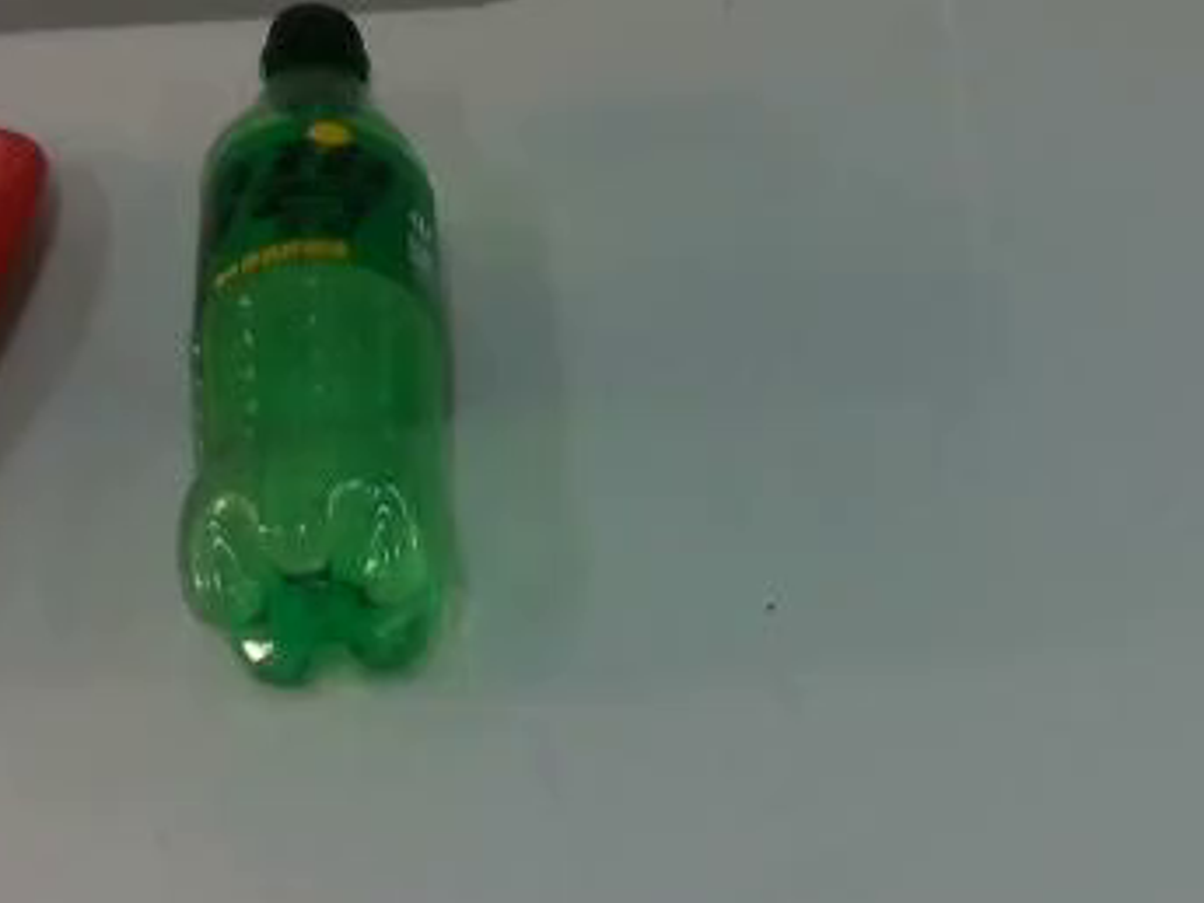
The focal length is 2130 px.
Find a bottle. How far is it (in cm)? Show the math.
Position in the image: (316, 540)
Opposite edges: (194, 343), (446, 343)
Apparent size = 446 - 194 = 252 px
Real size ≈ 6.1 cm
Depth = focal length * real size / apparent size = 2130 * 6.1 / 252 = 51.6 cm
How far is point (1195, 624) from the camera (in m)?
0.52
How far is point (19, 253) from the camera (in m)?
0.61
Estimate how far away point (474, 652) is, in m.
0.52
